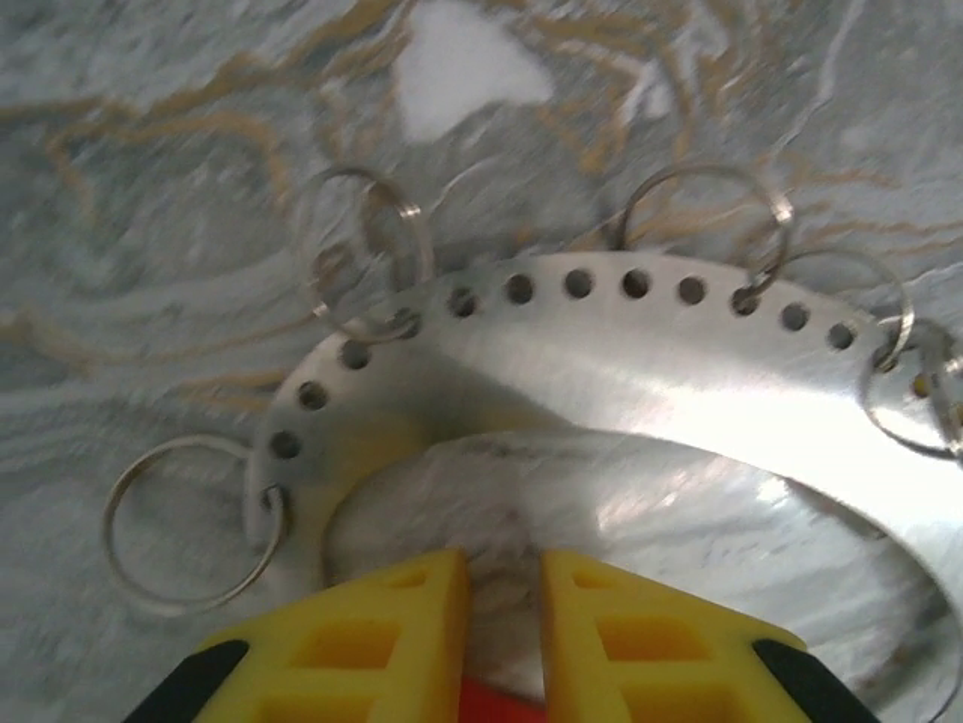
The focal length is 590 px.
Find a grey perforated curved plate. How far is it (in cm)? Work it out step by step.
Location: (659, 365)
Opposite edges: (264, 422), (880, 433)
Size in the image = sqrt((880 - 264)**2 + (433 - 422)**2) = 616 px
True size ~ 10.1 cm
Depth = focal length * true size / size in the image = 590 * 10.1 / 616 = 9.7 cm
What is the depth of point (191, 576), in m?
0.09
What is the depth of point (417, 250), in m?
0.09
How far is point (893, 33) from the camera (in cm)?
9.1
